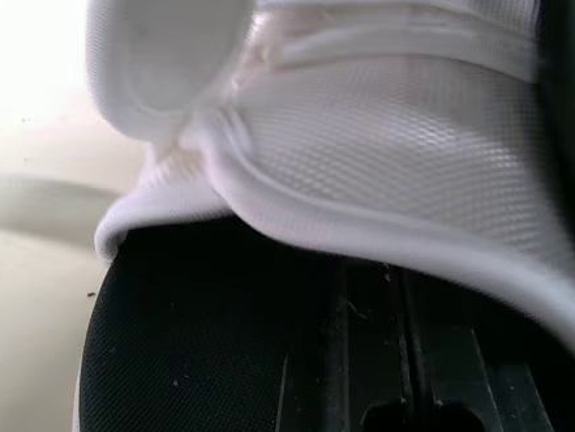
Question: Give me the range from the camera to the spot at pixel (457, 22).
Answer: about 8.5 cm

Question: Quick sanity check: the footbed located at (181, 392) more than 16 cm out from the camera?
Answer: no

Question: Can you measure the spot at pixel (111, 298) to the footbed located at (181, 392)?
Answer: about 2.0 cm

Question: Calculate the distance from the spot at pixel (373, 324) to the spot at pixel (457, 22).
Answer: about 5.4 cm

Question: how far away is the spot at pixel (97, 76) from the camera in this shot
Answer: about 7.9 cm

